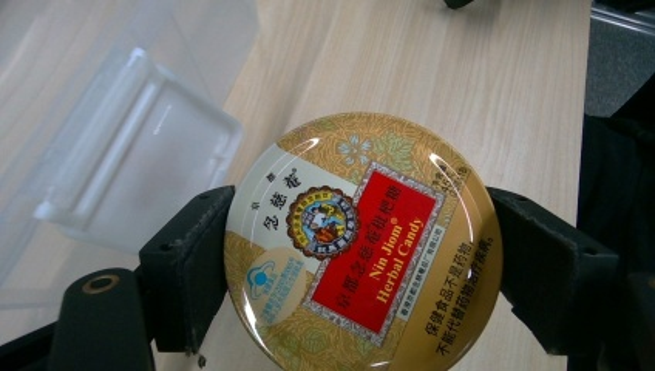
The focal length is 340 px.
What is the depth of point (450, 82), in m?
0.235
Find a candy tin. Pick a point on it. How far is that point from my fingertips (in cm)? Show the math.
Where the fingertips would meet: pixel (356, 207), depth: about 11.4 cm
Candy tin: pixel (365, 246), depth: about 7.9 cm
Ahead = object depth - fingertip depth = 7.9 - 11.4 = -3.5 cm
Right of the fingertips: about -0.1 cm
Down from the fingertips: about 0.7 cm
Distance = sqrt(ahead^2 + right^2 + down^2) = sqrt((-3.5)^2 + (-0.1)^2 + 0.7^2) = 3.6 cm
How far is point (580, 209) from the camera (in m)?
0.288
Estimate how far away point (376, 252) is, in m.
0.078
